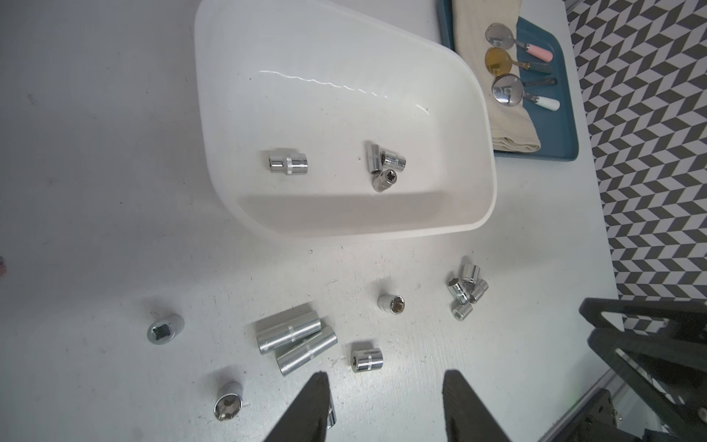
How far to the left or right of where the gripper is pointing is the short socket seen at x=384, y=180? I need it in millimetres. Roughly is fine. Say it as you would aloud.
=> right by seventeen millimetres
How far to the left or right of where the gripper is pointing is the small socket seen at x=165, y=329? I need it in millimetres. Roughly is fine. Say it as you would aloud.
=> left by one hundred twenty-nine millimetres
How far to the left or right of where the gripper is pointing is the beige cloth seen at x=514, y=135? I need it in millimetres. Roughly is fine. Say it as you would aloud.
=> right by two hundred five millimetres
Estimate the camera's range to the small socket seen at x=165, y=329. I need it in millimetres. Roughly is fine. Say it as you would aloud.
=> one hundred fifty-seven millimetres
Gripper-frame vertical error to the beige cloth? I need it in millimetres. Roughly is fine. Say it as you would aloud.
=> up by forty-three millimetres
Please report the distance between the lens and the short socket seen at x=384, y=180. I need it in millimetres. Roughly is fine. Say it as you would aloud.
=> two hundred fifty-three millimetres
